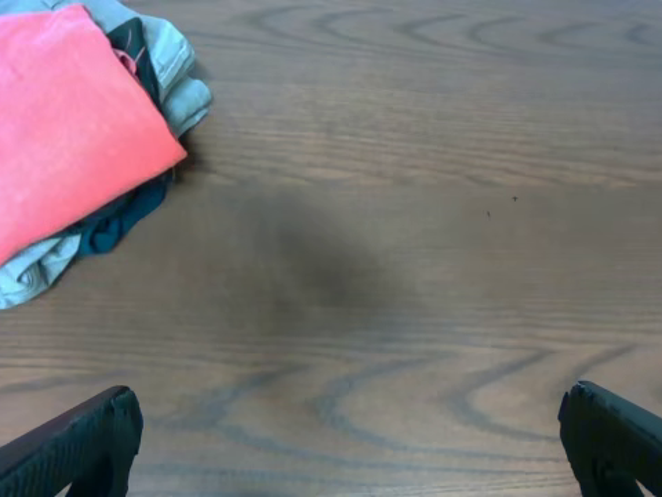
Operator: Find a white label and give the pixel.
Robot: Not in frame
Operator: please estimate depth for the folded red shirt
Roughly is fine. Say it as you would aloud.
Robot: Thirty-two centimetres
